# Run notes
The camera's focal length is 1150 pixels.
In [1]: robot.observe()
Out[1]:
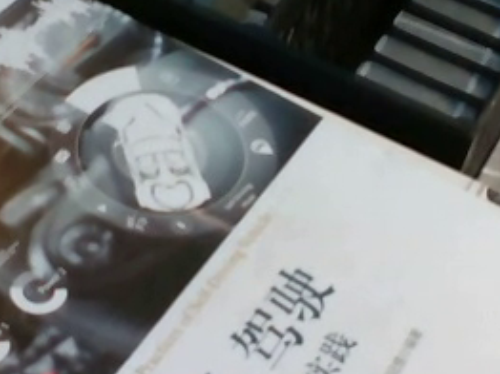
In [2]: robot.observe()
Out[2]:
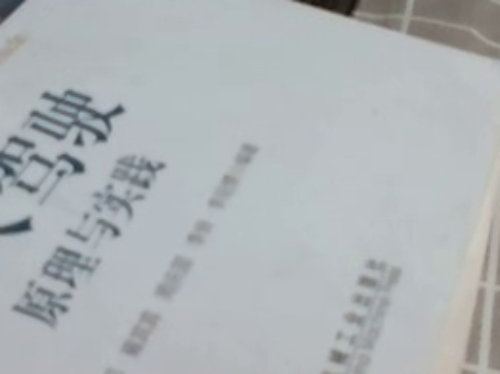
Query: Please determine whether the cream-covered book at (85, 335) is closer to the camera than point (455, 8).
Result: Yes
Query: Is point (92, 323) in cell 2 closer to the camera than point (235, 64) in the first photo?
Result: Yes
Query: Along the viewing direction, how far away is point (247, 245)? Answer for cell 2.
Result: About 196mm
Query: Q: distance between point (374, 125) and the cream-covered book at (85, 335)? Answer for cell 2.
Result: About 82mm
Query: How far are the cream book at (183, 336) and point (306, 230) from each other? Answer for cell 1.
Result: About 53mm
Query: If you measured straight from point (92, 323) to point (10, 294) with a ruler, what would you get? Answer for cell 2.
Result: About 14mm
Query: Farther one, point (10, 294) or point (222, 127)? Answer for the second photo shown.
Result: Point (222, 127)
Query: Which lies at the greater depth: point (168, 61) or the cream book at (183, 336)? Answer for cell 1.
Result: Point (168, 61)
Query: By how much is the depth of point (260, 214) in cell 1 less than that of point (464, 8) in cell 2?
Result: 171mm
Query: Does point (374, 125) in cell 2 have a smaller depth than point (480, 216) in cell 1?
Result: Yes
